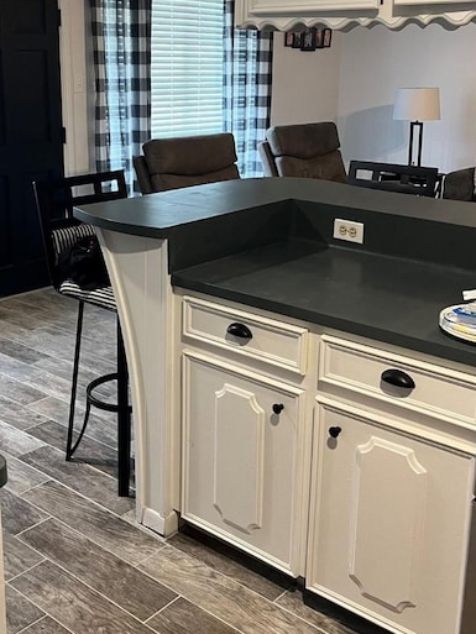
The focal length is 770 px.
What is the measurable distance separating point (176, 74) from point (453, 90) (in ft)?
7.81

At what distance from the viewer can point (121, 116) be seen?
5338 mm

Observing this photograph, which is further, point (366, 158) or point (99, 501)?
point (366, 158)

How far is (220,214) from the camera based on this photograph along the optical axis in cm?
245

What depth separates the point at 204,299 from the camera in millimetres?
2281

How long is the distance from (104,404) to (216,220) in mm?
928

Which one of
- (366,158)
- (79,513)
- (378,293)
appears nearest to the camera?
(378,293)

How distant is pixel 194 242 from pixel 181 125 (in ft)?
12.6

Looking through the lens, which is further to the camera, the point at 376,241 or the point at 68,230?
the point at 68,230

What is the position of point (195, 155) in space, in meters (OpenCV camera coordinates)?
(-0.24, -0.94, 4.43)

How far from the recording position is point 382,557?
6.87ft

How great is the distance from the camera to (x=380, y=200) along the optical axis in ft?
8.96

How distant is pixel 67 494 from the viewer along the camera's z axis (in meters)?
2.83

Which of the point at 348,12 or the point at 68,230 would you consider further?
the point at 68,230

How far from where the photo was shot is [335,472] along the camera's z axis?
2.14 meters

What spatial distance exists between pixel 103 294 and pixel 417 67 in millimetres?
4862

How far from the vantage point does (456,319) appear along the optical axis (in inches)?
75.0

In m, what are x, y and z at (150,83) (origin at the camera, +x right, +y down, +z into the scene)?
(-0.63, -1.67, 5.39)

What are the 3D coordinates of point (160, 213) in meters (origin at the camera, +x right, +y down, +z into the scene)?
(-0.25, -0.33, 2.43)

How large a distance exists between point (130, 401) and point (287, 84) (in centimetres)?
475

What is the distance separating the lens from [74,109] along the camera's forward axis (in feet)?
16.7

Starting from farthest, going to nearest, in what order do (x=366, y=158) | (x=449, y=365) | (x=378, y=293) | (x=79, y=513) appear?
(x=366, y=158) > (x=79, y=513) > (x=378, y=293) > (x=449, y=365)

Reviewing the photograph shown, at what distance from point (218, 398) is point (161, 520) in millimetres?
532
